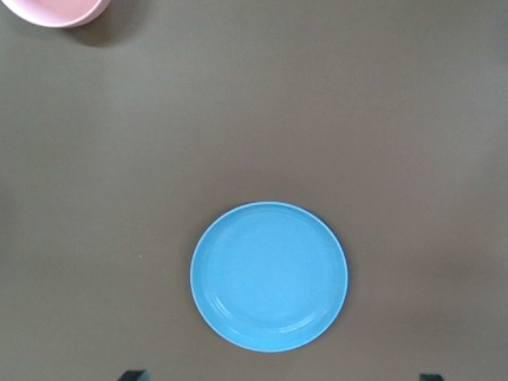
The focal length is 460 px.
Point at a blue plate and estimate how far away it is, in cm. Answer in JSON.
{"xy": [269, 264], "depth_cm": 59.6}
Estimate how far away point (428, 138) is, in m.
0.572
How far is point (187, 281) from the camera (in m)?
0.604
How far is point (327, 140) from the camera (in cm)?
57.2
